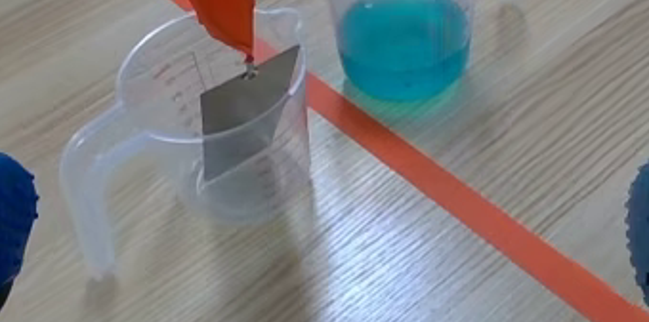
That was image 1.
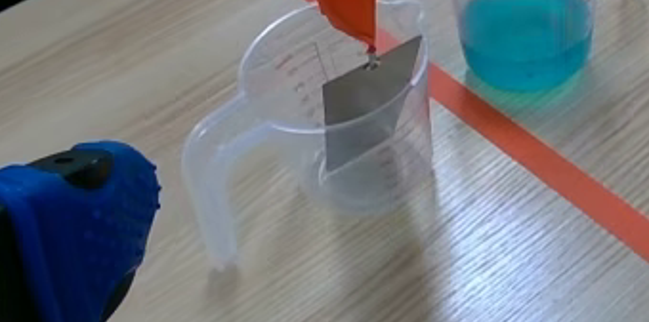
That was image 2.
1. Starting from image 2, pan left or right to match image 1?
Right
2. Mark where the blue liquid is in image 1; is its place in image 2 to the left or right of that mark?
Right
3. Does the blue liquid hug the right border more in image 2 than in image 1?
Yes
